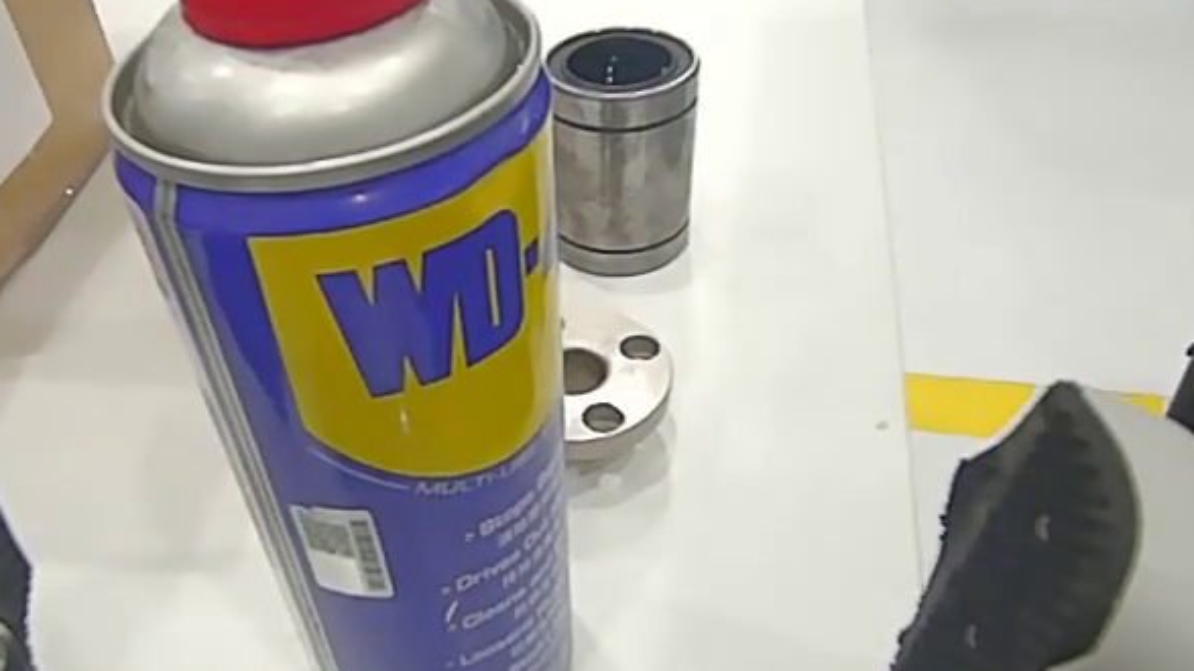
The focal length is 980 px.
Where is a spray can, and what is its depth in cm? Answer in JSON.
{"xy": [328, 133], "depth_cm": 12.0}
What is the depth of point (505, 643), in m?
0.201
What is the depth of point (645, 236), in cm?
33.6
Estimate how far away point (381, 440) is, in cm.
15.0
